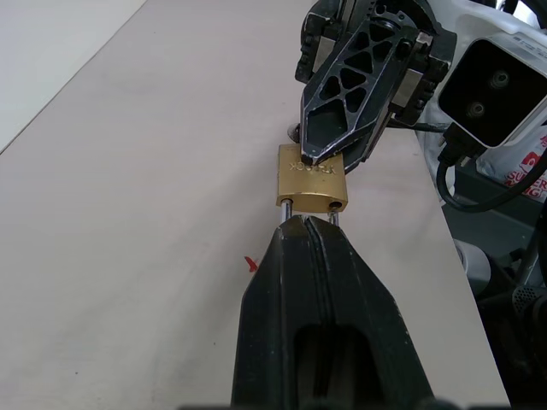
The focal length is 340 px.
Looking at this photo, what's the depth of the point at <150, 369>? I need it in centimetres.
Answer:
18.1
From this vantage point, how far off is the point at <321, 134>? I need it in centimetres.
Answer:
11.7
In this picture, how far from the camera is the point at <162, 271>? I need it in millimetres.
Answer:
218
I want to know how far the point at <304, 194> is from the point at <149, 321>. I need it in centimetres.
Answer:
13.9
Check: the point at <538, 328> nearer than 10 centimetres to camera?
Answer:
no
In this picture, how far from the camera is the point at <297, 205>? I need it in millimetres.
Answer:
117
